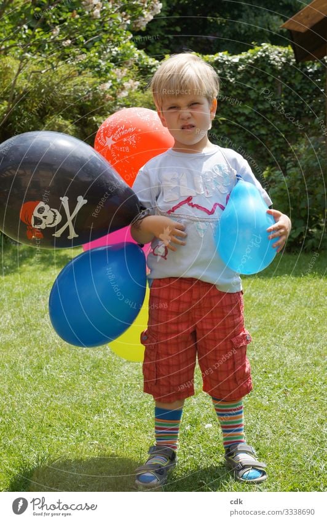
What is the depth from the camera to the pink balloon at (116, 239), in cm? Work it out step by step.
Opposite edges: (82, 245), (149, 250)
Real size across the view ~ 26.3 cm
Size in the image = sqrt((149 - 82)**2 + (250 - 245)**2) = 67 px
Focal length ~ 580 px
Distance from the camera = focal length * real size / size in the image = 580 * 26.3 / 67 = 227.7 cm
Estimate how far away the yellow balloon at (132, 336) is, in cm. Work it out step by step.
Opposite edges: (149, 288), (109, 348)
Real size across the view ~ 30.7 cm
Size in the image = sqrt((149 - 109)**2 + (348 - 288)**2) = 72 px
Distance from the camera = focal length * real size / size in the image = 580 * 30.7 / 72 = 247.3 cm
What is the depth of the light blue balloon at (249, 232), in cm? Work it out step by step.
Opposite edges: (239, 177), (247, 275)
Real size across the view ~ 34.7 cm
Size in the image = sqrt((247 - 239)**2 + (275 - 177)**2) = 98 px
Distance from the camera = focal length * real size / size in the image = 580 * 34.7 / 98 = 205.4 cm
